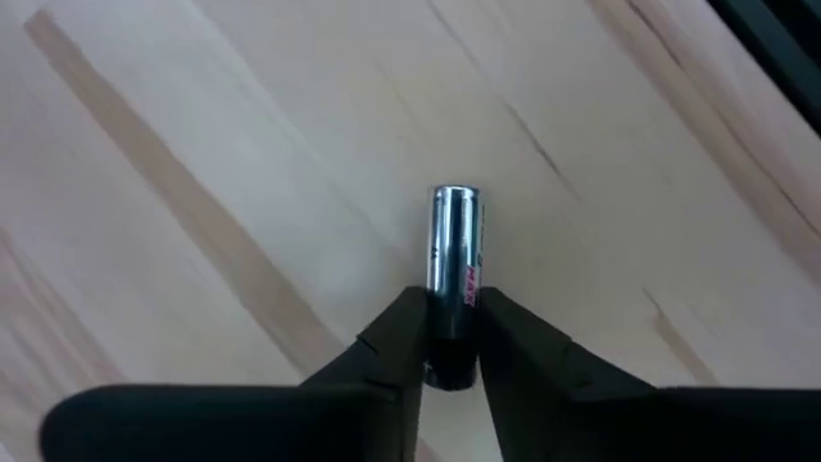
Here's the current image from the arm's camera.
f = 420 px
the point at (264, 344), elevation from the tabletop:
0 millimetres
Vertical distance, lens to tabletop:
103 millimetres
